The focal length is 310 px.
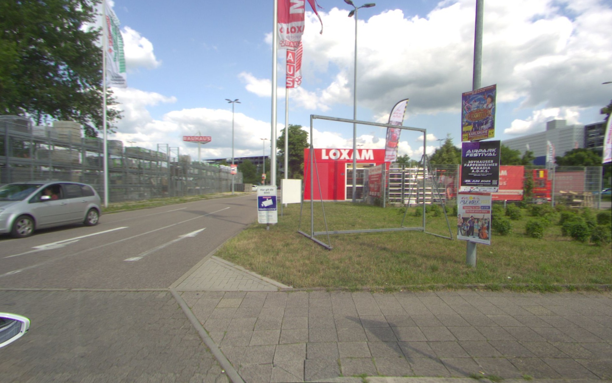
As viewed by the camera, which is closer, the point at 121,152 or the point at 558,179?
the point at 558,179

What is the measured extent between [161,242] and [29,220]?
4380 mm

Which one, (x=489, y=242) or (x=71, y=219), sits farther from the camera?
(x=71, y=219)

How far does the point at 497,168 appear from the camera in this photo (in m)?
5.20

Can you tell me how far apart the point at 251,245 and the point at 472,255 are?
14.7 ft

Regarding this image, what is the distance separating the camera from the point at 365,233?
8.85 meters

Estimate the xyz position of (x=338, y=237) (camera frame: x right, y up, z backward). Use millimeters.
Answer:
(844, -1016, -8209)

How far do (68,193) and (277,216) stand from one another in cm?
719

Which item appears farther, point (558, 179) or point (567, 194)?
point (558, 179)

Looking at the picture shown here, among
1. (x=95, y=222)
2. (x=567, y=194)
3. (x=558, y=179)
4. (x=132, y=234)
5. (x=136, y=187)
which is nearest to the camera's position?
(x=132, y=234)

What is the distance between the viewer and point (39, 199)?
9.33 meters

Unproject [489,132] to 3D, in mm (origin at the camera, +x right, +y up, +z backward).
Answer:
(3045, 1039, -5199)

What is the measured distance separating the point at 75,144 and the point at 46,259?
17.0 metres

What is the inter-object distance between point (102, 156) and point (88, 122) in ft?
23.5

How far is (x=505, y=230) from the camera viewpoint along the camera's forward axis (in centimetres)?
887

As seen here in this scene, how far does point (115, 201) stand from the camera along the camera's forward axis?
22894 millimetres

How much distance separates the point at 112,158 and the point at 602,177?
3020cm

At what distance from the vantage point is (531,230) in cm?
911

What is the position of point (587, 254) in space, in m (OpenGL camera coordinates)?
(5.84, -1.14, -6.51)

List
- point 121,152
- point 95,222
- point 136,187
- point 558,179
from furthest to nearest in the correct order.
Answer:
point 136,187
point 121,152
point 558,179
point 95,222

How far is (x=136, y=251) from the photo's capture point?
6857mm

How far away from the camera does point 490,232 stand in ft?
17.1

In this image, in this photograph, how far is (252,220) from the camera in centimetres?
1294
